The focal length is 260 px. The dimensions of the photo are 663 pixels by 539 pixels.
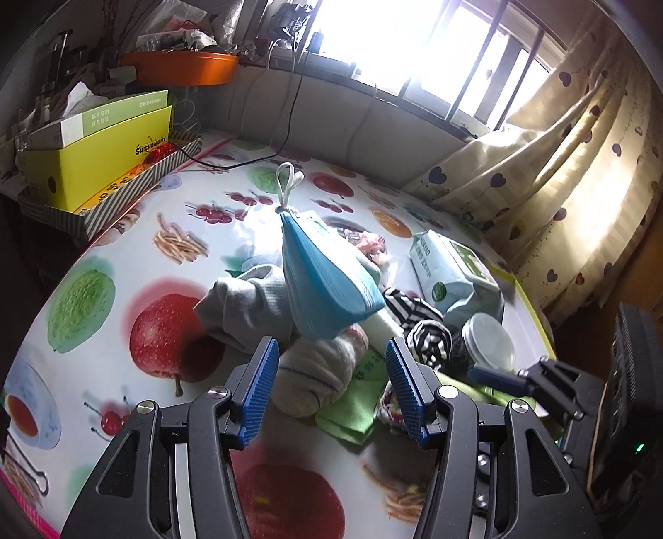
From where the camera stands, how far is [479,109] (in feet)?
1.795

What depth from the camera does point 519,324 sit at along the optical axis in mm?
359

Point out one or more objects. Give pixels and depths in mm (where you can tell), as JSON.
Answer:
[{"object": "striped roll", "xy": [427, 336], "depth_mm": 215}, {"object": "rolled cream sock", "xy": [316, 383], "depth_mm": 149}, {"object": "folded green cloth", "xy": [352, 410], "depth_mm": 174}, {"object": "blue face mask", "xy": [327, 277], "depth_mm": 146}, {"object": "grey sock", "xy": [245, 304], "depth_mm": 168}, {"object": "yellow box", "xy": [99, 162]}]

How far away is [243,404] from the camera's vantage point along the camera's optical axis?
7.2 cm

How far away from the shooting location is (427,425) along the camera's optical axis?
0.065 m

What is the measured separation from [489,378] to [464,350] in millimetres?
47

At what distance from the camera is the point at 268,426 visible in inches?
6.05

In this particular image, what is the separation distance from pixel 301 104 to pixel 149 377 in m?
0.631

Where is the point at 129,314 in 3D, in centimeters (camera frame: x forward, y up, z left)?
(16.5, -3.0, 16.9)

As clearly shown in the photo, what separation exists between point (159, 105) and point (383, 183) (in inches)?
20.79

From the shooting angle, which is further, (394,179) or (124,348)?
(394,179)

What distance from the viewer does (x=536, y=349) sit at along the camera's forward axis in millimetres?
315

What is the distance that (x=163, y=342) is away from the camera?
0.543 feet

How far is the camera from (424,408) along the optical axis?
7.1 cm

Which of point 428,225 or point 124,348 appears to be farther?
point 428,225

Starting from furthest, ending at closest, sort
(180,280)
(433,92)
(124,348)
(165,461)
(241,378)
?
(433,92) > (180,280) > (124,348) > (241,378) > (165,461)

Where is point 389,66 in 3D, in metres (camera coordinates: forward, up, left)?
(0.467, 0.539, -0.152)

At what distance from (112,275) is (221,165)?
11.32 inches
